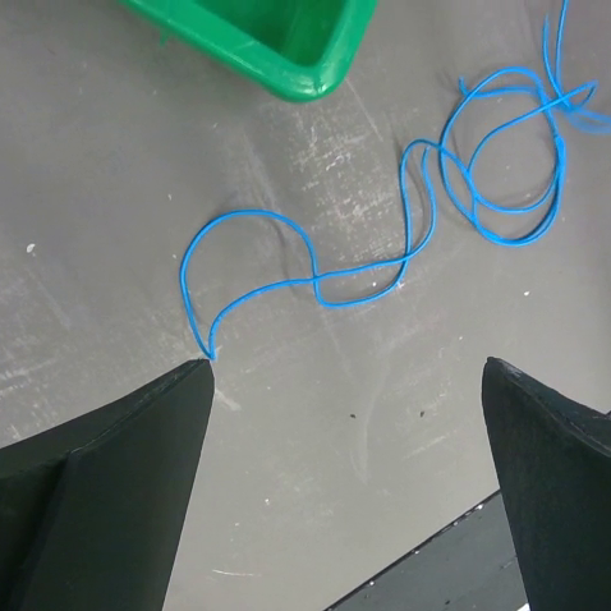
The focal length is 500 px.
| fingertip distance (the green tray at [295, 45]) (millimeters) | 147 |
